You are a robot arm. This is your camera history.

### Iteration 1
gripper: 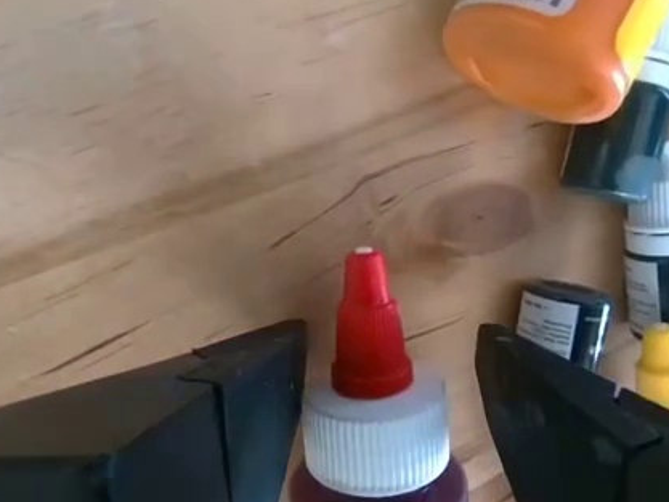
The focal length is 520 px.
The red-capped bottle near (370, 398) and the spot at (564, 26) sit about 66 millimetres from each other.
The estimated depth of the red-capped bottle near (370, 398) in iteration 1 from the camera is 87 millimetres.

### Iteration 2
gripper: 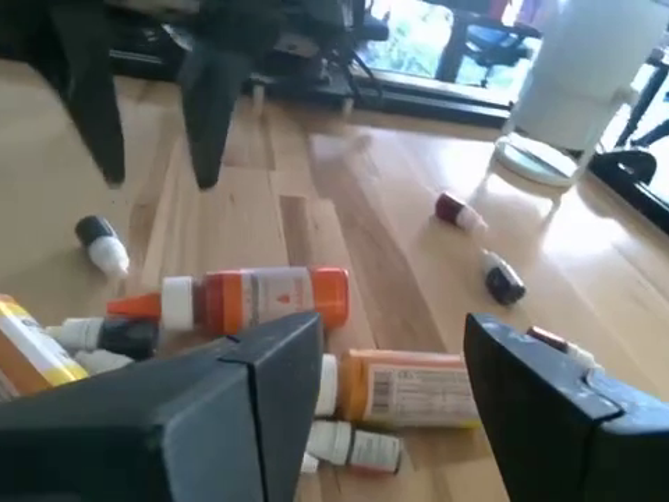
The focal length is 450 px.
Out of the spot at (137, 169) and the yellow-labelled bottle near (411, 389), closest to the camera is the yellow-labelled bottle near (411, 389).
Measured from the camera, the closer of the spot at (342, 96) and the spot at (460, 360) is the spot at (460, 360).

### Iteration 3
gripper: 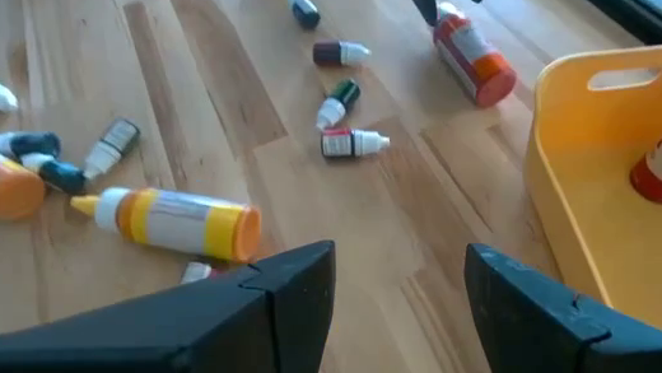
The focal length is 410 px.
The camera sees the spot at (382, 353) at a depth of 229 millimetres.
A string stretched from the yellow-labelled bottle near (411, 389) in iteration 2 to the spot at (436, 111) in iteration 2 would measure 466 millimetres.
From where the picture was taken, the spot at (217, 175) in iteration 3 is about 303 millimetres away.

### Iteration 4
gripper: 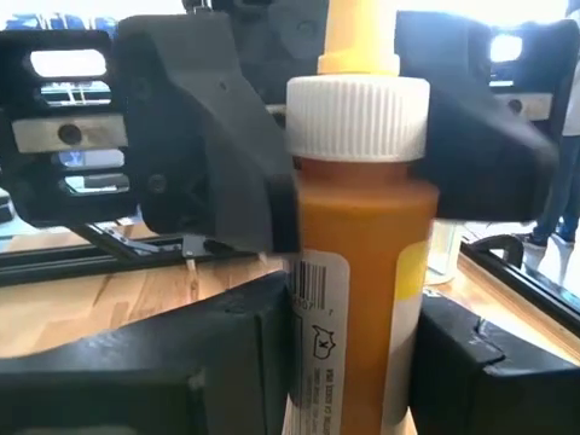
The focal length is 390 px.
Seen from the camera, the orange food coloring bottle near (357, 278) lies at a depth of 72 millimetres.
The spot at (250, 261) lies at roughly 598 millimetres from the camera.

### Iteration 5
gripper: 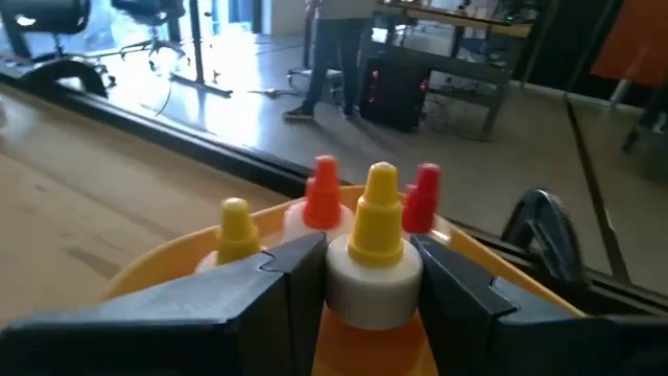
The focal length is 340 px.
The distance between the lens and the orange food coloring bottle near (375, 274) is 85 millimetres.
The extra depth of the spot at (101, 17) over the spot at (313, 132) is 530 millimetres.
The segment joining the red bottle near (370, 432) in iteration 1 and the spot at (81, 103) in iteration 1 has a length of 69 millimetres.
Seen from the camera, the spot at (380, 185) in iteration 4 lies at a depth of 70 millimetres.

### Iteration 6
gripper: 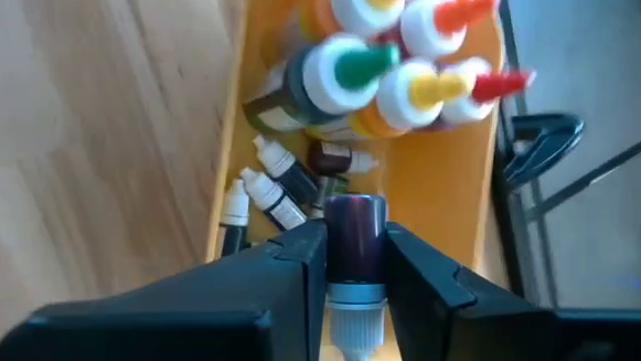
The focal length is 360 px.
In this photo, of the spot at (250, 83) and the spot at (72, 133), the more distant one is the spot at (250, 83).
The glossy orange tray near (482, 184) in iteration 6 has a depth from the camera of 198 millimetres.
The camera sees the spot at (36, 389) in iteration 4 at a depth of 36 millimetres.
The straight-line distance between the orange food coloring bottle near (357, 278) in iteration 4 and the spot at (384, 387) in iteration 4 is 26 millimetres.
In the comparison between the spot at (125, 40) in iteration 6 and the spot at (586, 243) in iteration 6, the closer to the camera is the spot at (125, 40) in iteration 6.
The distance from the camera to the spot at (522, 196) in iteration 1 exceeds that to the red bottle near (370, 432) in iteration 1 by 25 millimetres.
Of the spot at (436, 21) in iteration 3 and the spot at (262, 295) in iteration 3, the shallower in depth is the spot at (262, 295) in iteration 3.
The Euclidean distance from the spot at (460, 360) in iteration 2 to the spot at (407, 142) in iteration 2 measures 342 millimetres.
